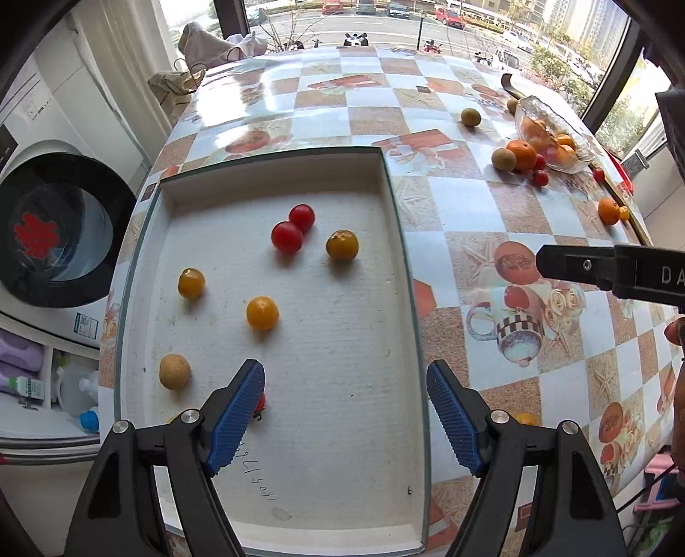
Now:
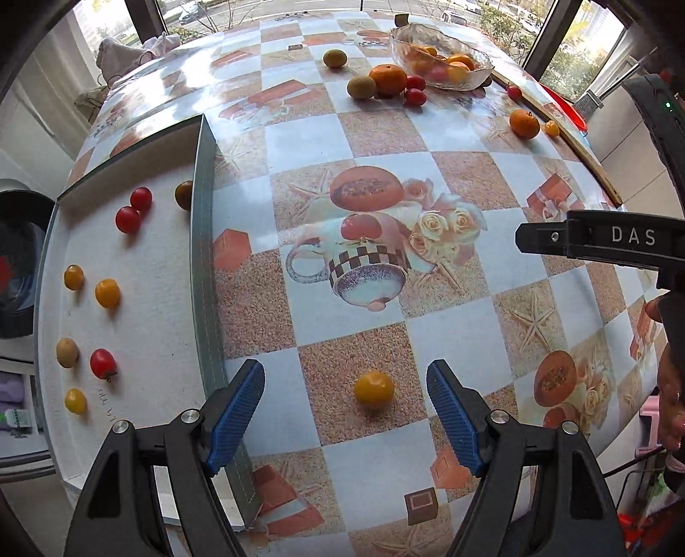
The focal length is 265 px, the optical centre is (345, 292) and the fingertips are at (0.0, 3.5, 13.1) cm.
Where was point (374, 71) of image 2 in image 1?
[514, 146]
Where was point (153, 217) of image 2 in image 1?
[316, 241]
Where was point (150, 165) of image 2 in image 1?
[303, 180]
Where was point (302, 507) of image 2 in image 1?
[445, 526]
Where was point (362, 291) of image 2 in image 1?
[516, 351]
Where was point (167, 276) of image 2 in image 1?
[346, 313]
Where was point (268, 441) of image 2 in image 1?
[441, 471]
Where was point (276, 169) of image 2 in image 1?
[449, 227]
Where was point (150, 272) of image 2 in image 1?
[320, 303]
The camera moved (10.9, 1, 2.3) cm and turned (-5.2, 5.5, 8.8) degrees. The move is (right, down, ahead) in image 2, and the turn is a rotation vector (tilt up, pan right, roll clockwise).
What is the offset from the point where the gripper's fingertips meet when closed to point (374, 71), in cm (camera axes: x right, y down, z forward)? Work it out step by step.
In image 1: (514, 146)
Lens distortion: too large to triangulate
Estimated depth ~ 18.9 cm
Right of the camera ~ 2.9 cm
Down from the camera ~ -21.5 cm
From the fingertips = (right, down, depth) - fingertips = (2.9, -21.5, 18.9) - (0.0, 3.5, 13.1) = (2.9, -25.0, 5.8) cm
Is that point where the fingertips would close? no
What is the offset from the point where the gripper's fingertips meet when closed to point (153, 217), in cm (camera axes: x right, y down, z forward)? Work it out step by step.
In image 1: (316, 241)
Lens distortion: too large to triangulate
Estimated depth ~ 16.7 cm
Right of the camera ~ -15.5 cm
Down from the camera ~ -6.1 cm
From the fingertips = (right, down, depth) - fingertips = (-15.5, -6.1, 16.7) - (0.0, 3.5, 13.1) = (-15.5, -9.6, 3.6) cm
Is that point where the fingertips would close? no
